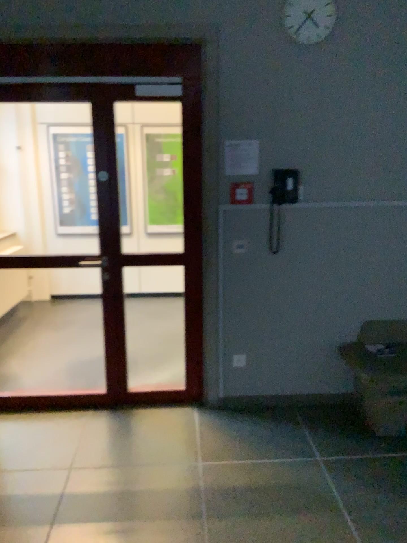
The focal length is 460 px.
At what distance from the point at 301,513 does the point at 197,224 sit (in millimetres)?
1758

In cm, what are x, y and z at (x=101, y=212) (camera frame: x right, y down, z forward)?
(-66, -35, 299)

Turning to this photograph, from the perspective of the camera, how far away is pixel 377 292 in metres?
3.12

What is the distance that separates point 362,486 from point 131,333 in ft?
9.20

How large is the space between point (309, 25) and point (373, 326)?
6.43 ft

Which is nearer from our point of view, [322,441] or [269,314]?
[322,441]

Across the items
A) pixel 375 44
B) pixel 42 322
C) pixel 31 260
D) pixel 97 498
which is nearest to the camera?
pixel 97 498

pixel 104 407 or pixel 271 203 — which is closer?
pixel 271 203

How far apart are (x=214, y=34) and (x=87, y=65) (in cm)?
79

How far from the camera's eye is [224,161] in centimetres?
290

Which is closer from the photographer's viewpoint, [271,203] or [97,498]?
[97,498]

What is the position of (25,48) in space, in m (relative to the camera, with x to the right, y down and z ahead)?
(-1.06, -1.30, 2.74)

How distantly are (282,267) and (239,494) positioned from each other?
55.4 inches

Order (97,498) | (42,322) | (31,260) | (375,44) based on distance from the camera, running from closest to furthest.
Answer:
(97,498), (375,44), (31,260), (42,322)

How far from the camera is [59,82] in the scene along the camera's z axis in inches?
109

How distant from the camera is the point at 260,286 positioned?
10.1ft

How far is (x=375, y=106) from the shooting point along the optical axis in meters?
2.84

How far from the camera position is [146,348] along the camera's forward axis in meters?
4.26

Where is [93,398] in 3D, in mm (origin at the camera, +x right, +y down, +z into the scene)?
(-758, 923, 3164)

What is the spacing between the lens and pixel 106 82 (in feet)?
9.10

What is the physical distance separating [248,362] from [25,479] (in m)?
1.55

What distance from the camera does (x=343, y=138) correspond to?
2883 mm

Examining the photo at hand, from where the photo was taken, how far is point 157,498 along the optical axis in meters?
2.31
